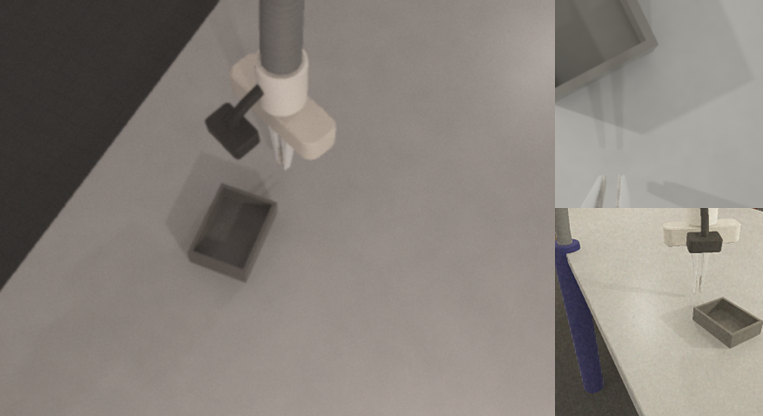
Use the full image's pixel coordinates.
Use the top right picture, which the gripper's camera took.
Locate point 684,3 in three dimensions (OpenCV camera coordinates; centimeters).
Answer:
(1.5, -6.4, 13.3)

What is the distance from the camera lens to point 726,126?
0.481 feet

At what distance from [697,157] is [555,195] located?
104 mm

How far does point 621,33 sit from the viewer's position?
12.7 cm

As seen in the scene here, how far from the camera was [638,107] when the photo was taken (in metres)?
0.14

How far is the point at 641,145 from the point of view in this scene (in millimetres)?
141

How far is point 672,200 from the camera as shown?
148 mm

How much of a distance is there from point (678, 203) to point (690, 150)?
4.0 centimetres

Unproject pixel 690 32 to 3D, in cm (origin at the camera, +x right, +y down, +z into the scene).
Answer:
(1.9, -4.6, 13.5)

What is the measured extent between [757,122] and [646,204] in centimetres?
9.6

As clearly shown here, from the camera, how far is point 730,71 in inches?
5.60

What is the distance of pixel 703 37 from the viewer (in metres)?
0.14

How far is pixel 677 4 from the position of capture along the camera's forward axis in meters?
0.13

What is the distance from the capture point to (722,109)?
0.475 feet

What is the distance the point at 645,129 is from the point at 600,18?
0.255 ft

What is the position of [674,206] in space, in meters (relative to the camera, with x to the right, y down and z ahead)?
(0.011, 0.074, 0.149)
